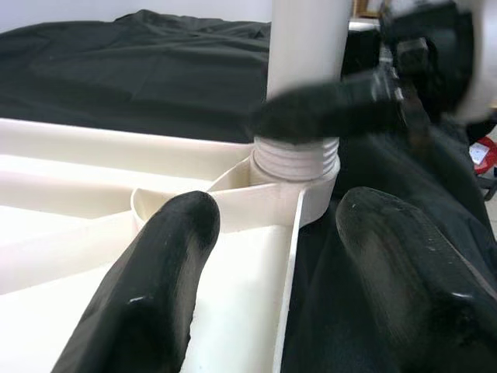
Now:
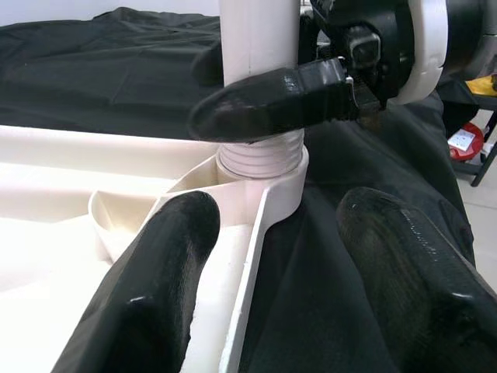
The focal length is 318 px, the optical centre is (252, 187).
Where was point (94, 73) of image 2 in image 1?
[118, 74]
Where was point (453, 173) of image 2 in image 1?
[479, 191]
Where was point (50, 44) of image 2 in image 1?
[74, 44]
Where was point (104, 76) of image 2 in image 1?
[128, 77]
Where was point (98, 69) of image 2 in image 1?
[122, 70]
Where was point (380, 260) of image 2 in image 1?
on the gripper
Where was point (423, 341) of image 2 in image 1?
on the gripper
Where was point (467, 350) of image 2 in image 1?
on the gripper
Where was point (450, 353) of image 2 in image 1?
on the gripper
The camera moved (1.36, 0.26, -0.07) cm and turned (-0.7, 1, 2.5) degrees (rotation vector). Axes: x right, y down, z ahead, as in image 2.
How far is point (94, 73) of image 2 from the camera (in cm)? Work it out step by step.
In image 1: (118, 74)
Lens distortion: small
With the camera's turn undone = (118, 74) rotated by (0.7, -1, -2.5) degrees = (106, 75)
Disparity in x = 106 - 94 = 12 px
Pixels from centre = 106 - 252 = -146 px
Depth = (focal length * move right - pixels from centre * move ahead) / disparity = (318 * 1.36 - (-146) * (-0.07)) / 12 = (432.48 - 10.22) / 12 = 422.26 / 12 = 35.2 cm
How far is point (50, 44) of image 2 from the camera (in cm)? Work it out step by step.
In image 1: (74, 44)
Lens distortion: small
With the camera's turn undone = (74, 44) rotated by (0.7, -1, -2.5) degrees = (59, 46)
Disparity in x = 59 - 50 = 9 px, too small to triangulate
Estimated depth ~ 40.2 cm
